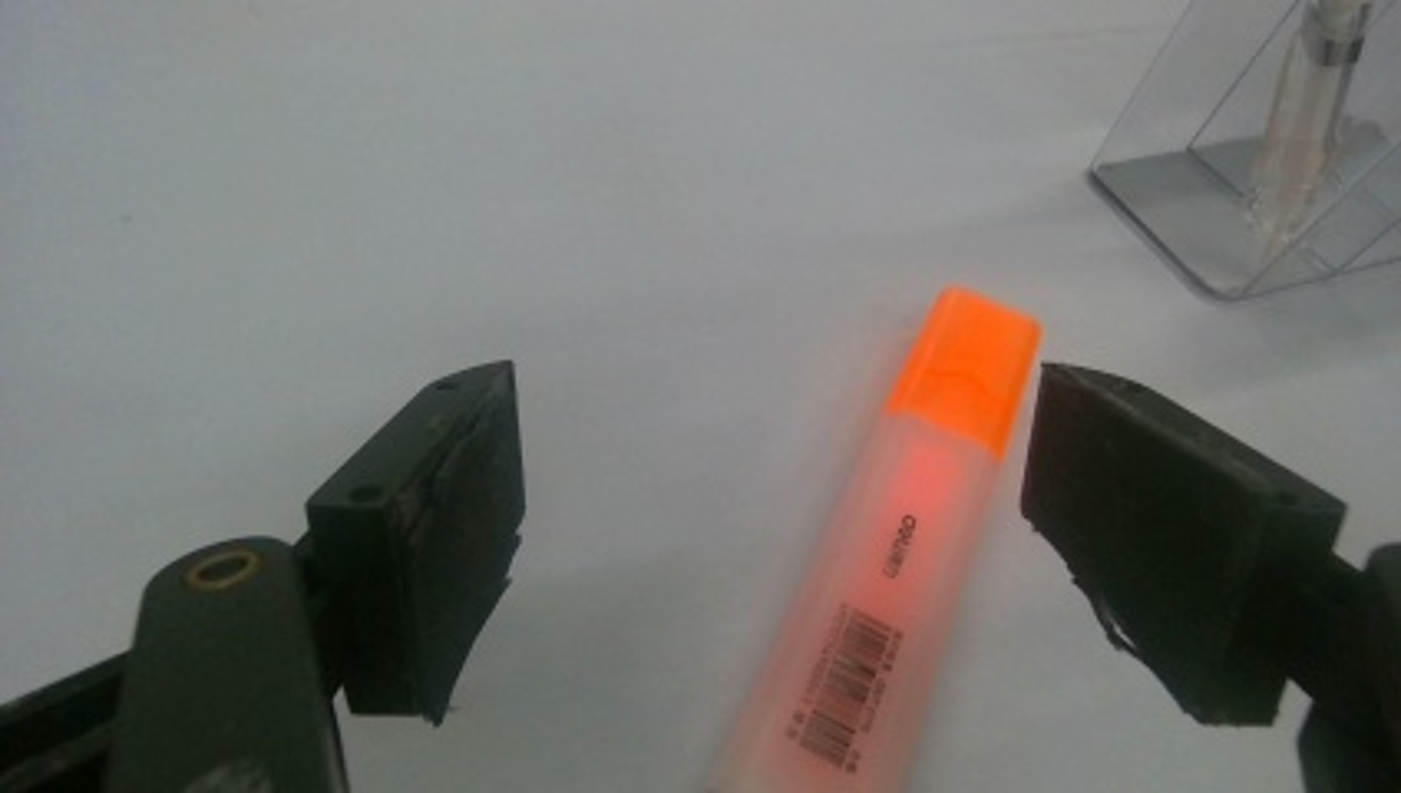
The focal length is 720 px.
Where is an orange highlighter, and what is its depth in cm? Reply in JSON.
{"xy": [831, 725], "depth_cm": 10.4}
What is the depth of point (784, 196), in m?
0.20
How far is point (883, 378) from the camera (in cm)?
16.2
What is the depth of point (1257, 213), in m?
0.18
